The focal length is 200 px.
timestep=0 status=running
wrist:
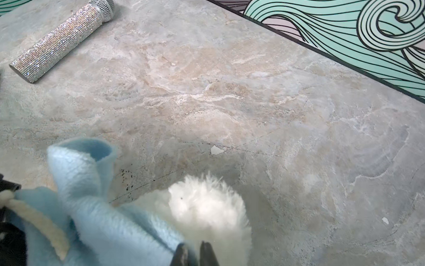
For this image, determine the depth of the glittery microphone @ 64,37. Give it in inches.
Looks like 13.7 inches.

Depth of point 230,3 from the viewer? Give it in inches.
The camera is 20.6 inches from point 230,3.

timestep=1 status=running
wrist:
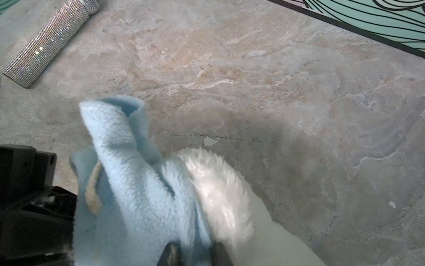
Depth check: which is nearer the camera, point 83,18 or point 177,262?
Point 177,262.

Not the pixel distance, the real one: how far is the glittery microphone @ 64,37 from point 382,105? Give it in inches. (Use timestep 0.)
Best guess: 23.5 inches.

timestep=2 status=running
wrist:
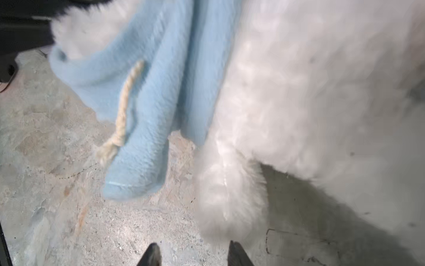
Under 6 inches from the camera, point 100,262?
no

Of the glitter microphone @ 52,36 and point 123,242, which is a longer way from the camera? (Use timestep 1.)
The glitter microphone @ 52,36 is the farther one.

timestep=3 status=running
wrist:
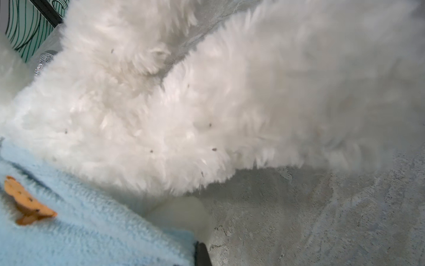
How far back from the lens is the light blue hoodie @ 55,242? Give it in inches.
Depth: 3.4 inches.

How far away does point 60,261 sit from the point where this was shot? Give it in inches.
3.4 inches or so.

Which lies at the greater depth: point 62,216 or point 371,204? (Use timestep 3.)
Point 371,204 is further away.

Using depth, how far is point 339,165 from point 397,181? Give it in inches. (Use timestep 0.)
Around 3.4 inches.

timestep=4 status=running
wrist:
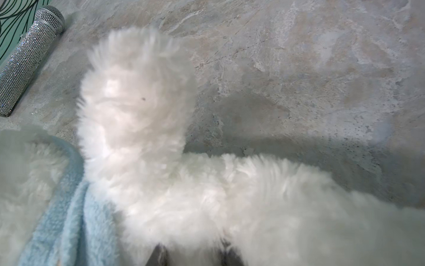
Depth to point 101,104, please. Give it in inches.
Its depth is about 3.1 inches.

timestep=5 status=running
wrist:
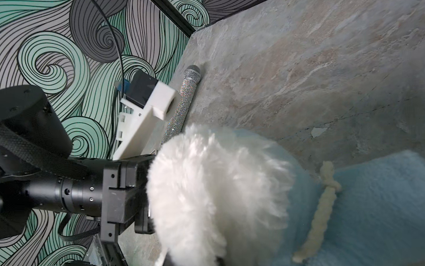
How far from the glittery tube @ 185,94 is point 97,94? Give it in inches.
I'd say 12.6 inches.

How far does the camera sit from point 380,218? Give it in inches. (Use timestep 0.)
Maybe 11.6 inches.

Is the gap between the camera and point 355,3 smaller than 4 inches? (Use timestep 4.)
no

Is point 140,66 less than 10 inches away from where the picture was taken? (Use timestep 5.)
no

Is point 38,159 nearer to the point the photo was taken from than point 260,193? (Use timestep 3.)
yes

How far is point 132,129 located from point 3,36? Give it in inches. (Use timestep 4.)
They're about 28.0 inches apart.

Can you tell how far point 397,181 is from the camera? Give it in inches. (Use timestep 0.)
About 12.8 inches from the camera.

